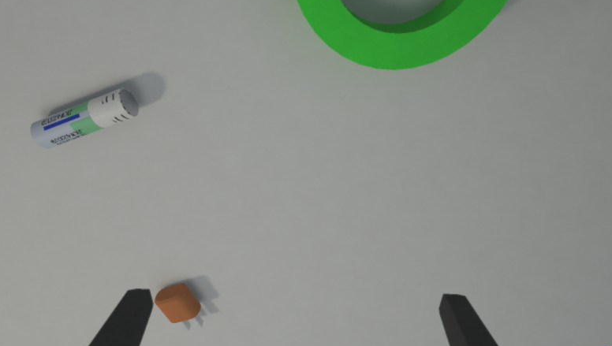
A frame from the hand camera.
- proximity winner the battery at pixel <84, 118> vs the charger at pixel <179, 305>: The battery.
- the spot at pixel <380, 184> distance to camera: 28 cm.
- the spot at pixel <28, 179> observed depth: 27 cm.
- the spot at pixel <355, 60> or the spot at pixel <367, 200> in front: The spot at pixel <355, 60>.
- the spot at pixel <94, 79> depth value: 24 cm.
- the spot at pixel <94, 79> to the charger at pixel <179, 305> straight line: 19 cm.
